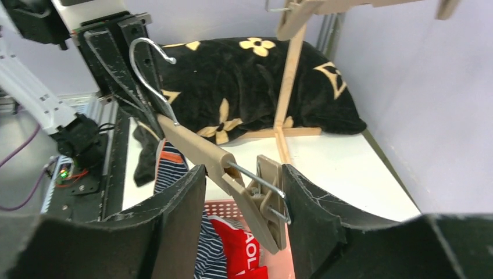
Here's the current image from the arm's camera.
Q1. What's the sideways correction so the jaws line up with the basket located at <223, 208>? I need it in mm. Return JSON. Use signs: + is right.
A1. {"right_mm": -44}

Q2. Report the distance the basket located at <223, 208> lies ahead of the fingertips along the gripper's heading. I need it in mm. Return JSON.
A2. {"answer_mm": 139}

